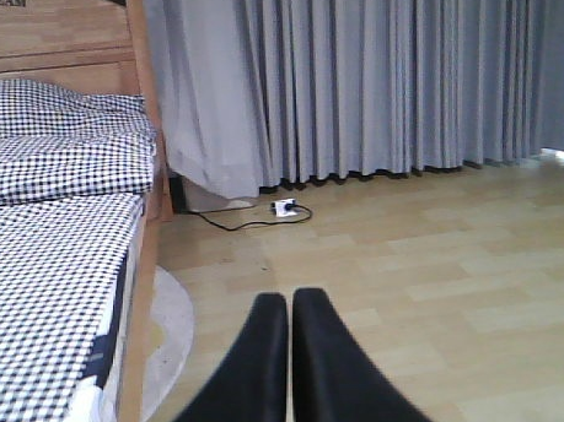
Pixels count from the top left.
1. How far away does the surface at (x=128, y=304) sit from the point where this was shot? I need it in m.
The depth is 1.276 m.
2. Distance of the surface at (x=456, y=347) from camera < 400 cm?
Yes.
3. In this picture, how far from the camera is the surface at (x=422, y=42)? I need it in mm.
Estimated at 2971 mm.
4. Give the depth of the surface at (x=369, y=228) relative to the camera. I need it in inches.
Estimated at 103.1 in.
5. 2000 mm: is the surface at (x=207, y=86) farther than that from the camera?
Yes.
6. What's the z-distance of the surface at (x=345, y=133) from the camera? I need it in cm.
It's roughly 307.0 cm from the lens.
